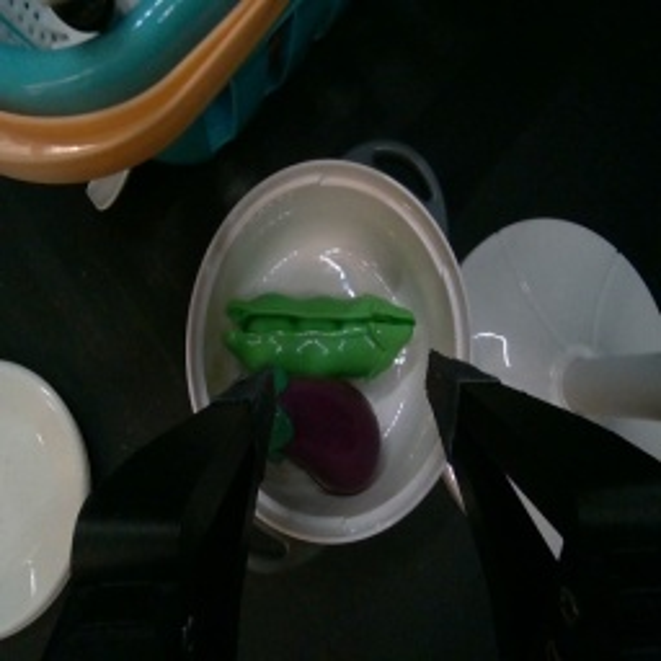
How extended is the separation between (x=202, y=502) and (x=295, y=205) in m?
0.121

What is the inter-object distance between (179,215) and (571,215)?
213mm

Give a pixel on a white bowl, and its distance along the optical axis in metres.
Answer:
[272, 246], 0.187 metres

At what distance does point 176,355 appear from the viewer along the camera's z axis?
0.206 m

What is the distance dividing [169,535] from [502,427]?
0.239 ft

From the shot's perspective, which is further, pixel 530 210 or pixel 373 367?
pixel 530 210

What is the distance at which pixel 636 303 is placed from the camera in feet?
0.695

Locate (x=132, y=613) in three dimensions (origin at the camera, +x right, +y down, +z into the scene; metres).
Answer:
(-0.034, 0.036, 0.068)

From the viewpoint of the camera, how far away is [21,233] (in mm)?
209

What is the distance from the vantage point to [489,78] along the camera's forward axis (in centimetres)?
23.0

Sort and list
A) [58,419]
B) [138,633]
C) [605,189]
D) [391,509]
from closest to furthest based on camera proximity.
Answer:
[138,633] → [391,509] → [58,419] → [605,189]

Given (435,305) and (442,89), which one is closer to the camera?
(435,305)

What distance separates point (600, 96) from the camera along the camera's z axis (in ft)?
0.761

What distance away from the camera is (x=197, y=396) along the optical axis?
0.158 meters

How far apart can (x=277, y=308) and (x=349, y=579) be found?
10.7 cm

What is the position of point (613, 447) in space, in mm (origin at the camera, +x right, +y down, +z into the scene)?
(56, 18, 80)

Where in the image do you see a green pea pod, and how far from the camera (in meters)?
(324, 334), 0.174 meters

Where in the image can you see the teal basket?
[156, 117]

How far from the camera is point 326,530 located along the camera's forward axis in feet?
0.501

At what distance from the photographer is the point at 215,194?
21.6 cm
